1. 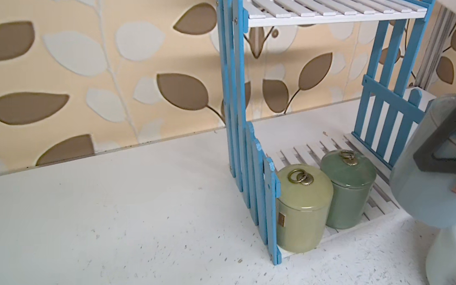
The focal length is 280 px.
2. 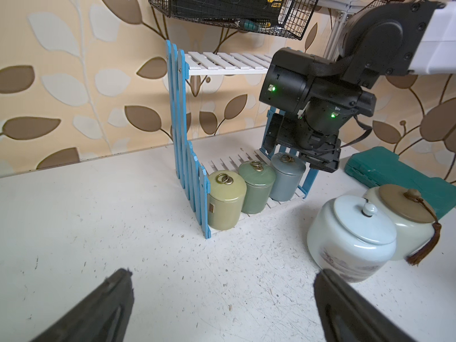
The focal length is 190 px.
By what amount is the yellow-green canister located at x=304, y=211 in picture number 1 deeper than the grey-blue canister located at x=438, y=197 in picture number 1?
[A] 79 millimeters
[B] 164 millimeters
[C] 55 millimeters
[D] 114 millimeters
D
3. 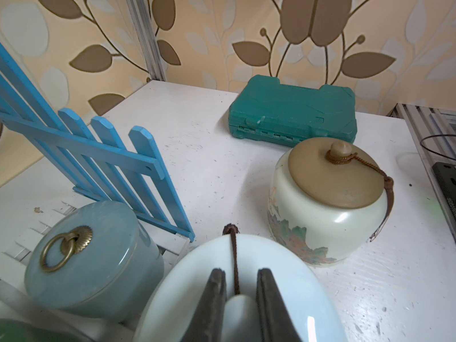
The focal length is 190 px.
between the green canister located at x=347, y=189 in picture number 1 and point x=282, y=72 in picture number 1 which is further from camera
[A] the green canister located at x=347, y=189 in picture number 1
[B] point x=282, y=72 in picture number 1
B
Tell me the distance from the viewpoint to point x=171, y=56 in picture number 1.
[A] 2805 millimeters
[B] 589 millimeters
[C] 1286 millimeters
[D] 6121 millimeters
B
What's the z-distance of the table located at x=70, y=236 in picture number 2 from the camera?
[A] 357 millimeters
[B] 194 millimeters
A
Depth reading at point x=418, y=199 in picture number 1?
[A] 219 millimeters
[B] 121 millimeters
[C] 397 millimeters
A
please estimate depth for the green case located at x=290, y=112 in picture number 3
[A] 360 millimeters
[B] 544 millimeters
A
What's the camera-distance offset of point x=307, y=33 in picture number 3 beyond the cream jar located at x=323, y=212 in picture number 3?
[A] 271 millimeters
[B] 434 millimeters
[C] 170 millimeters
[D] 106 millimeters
A
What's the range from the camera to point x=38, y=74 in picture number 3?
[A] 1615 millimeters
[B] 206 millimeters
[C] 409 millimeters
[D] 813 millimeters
C
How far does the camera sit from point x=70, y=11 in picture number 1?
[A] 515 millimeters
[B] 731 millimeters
A
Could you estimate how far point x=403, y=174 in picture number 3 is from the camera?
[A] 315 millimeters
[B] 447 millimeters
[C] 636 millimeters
A
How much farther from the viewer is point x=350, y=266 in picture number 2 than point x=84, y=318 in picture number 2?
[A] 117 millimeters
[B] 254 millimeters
B
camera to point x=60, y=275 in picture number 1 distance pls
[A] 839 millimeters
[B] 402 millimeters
B
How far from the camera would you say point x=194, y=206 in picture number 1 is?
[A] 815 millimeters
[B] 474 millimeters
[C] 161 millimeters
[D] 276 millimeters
B
